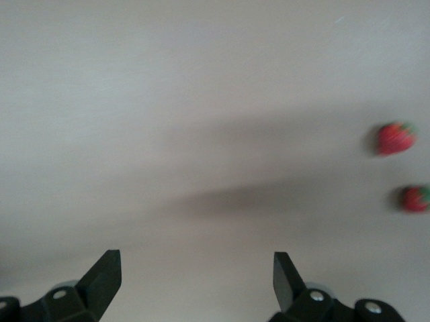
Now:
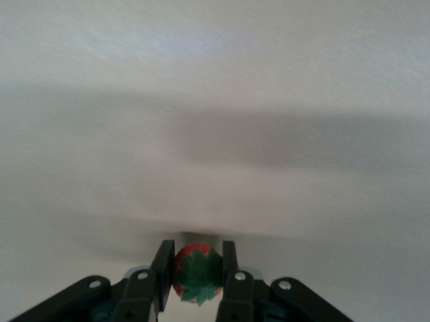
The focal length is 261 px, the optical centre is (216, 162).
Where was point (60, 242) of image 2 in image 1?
[315, 212]
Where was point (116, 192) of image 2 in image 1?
[348, 171]
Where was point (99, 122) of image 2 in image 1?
[337, 134]
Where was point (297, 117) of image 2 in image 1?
out of view
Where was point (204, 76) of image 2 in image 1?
[391, 96]
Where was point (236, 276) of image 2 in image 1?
on the gripper
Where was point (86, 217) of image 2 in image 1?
[331, 191]
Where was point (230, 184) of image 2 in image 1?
[409, 149]
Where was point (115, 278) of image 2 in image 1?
[348, 225]
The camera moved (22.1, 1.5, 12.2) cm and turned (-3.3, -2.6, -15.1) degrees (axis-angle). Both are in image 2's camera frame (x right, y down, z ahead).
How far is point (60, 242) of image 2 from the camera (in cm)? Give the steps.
In image 1: (315, 212)
Lens distortion: small
With the camera's turn undone = (315, 212) rotated by (3.3, 2.6, 15.1) degrees = (313, 223)
Shift in x = 313 - 60 = 253 px
Pixels from centre = 313 - 216 = 97 px
Depth = (focal length * move right - pixels from centre * move ahead) / shift = (261 * 22.1 - 97 * 12.2) / 253 = (5768.1 - 1183.4) / 253 = 4584.7 / 253 = 18.1 cm
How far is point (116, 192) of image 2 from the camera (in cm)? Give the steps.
In image 1: (348, 171)
Lens distortion: small
With the camera's turn undone = (348, 171) rotated by (3.3, 2.6, 15.1) degrees = (357, 192)
Shift in x = 357 - 116 = 241 px
Pixels from centre = 357 - 216 = 141 px
Depth = (focal length * move right - pixels from centre * move ahead) / shift = (261 * 22.1 - 141 * 12.2) / 241 = (5768.1 - 1720.2) / 241 = 4047.9 / 241 = 16.8 cm
